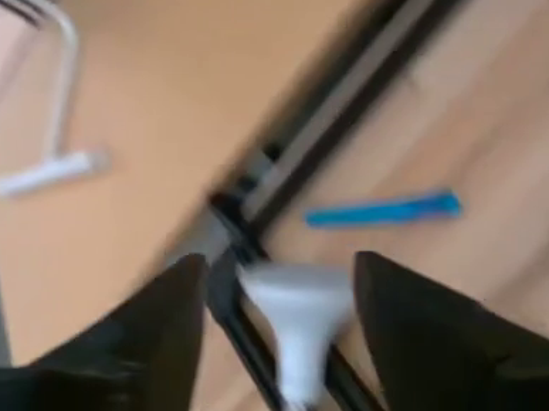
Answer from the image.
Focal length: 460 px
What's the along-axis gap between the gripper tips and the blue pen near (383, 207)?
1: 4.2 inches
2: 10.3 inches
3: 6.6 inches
2: 10.3 inches
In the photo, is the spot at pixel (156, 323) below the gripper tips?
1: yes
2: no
1: yes
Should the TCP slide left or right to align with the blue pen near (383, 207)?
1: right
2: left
1: right
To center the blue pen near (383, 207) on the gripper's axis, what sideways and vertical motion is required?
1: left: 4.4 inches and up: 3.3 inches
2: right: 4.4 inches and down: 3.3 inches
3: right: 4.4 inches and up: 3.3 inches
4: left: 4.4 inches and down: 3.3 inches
2: right: 4.4 inches and down: 3.3 inches
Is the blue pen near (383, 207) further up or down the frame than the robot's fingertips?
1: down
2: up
2: up
